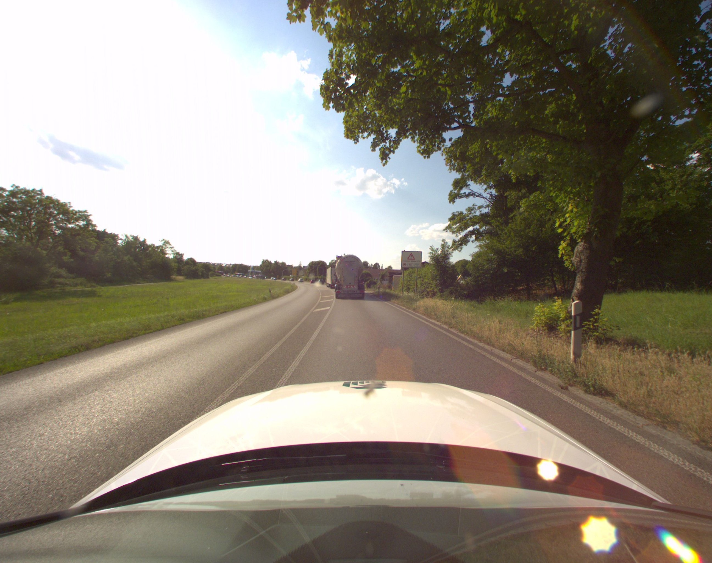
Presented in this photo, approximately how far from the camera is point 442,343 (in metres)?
6.43

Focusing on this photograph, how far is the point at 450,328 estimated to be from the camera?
8257mm

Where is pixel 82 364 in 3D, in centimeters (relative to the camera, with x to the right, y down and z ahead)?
(-544, 163, 520)

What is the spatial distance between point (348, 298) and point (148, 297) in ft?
77.7

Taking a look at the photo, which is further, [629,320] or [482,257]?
[482,257]

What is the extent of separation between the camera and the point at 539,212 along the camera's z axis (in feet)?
30.4

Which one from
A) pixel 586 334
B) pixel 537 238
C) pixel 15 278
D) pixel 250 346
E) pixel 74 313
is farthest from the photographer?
pixel 15 278

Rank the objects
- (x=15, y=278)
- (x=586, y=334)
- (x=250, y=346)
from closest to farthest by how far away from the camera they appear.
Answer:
(x=586, y=334), (x=250, y=346), (x=15, y=278)

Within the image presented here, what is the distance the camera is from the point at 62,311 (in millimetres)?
18327

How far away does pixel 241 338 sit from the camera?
733 centimetres

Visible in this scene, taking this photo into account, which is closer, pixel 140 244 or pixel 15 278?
pixel 15 278

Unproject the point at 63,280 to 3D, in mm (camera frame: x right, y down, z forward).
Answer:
(-48939, 40, 43797)

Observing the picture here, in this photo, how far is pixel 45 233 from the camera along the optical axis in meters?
34.9

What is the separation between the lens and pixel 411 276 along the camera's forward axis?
26597 millimetres

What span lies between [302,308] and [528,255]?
14.2 meters

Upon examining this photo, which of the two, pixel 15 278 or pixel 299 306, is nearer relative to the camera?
pixel 299 306

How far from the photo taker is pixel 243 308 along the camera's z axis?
1634 centimetres

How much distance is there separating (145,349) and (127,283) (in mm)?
67324

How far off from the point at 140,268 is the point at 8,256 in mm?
49756

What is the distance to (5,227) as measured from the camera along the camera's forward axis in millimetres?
35024

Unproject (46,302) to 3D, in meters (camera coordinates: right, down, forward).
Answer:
(-27.61, 1.94, 23.35)

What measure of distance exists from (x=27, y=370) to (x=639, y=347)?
1117 cm

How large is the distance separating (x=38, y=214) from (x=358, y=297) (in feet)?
138
